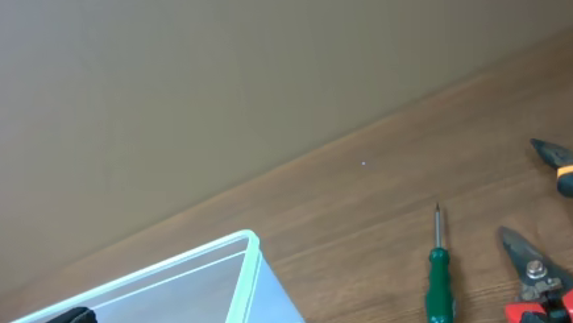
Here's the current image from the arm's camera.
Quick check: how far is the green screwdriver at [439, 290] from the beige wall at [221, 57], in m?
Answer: Around 0.433 metres.
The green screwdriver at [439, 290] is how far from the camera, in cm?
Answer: Around 28.6 centimetres.
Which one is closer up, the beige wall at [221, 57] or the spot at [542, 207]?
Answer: The spot at [542, 207].
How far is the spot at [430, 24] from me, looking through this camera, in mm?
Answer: Around 544 millimetres.
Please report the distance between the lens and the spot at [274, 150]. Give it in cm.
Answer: Around 65.9 centimetres.
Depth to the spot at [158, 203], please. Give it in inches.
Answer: Around 28.9 inches.
